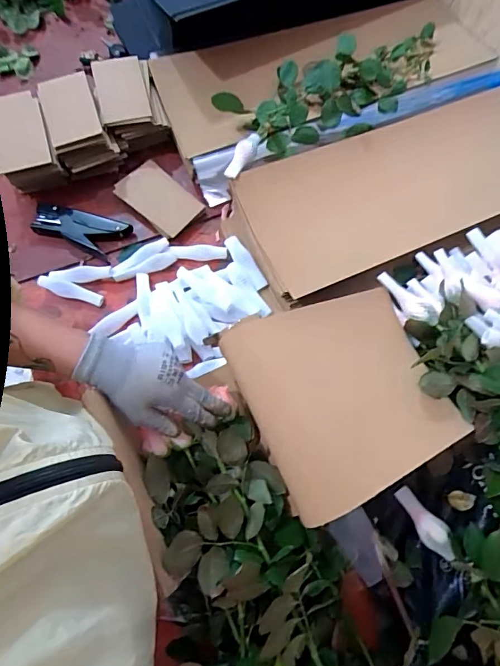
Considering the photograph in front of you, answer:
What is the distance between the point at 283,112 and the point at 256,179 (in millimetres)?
128

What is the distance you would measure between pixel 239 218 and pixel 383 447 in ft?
1.416

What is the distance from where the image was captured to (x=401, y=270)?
0.648 meters

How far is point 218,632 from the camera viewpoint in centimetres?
48.4

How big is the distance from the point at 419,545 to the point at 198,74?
83.4cm

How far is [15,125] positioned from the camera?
2.406ft

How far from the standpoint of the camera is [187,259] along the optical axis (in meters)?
0.689

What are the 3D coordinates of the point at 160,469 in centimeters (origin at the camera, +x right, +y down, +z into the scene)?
(-10.3, 15.7, 48.2)

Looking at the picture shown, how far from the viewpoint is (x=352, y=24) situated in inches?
31.63

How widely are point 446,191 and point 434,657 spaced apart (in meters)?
0.675

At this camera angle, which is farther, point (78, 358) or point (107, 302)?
point (107, 302)

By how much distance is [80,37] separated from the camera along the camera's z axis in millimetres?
889

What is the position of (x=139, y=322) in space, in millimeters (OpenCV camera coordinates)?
(-169, -16, 641)

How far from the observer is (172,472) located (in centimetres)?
50.2

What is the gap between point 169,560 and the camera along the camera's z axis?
1.332ft

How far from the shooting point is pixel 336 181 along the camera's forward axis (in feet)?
2.357

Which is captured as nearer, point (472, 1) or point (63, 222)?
point (63, 222)

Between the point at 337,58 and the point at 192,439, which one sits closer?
the point at 192,439

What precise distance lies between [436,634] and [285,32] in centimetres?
96.6

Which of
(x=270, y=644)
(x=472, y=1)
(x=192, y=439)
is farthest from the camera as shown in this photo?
(x=472, y=1)

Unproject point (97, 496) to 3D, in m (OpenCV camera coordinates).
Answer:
(-0.102, 0.109, 0.280)

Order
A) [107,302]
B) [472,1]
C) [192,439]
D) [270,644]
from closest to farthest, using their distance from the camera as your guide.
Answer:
[270,644] < [192,439] < [107,302] < [472,1]

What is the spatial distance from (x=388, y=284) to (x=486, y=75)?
0.526 m
